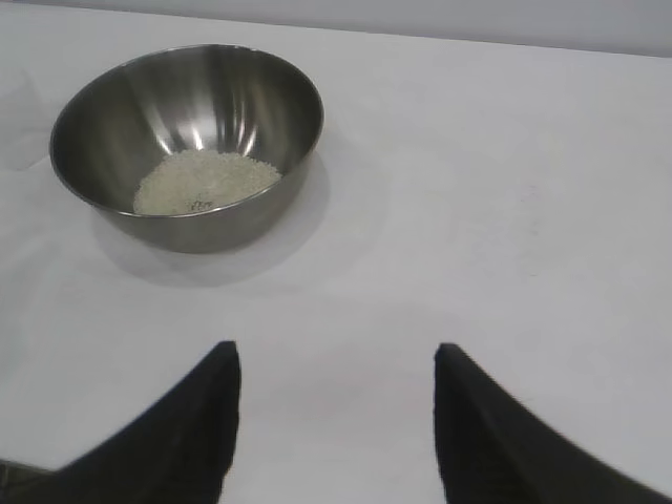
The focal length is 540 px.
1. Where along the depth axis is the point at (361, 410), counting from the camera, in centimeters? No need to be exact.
34 centimetres
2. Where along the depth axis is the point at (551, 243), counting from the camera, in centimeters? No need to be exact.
43 centimetres
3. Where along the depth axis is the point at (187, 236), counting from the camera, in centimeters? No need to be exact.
38 centimetres
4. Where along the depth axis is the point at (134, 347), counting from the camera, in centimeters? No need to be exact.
37 centimetres
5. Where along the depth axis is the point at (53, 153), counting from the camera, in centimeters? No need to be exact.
38 centimetres
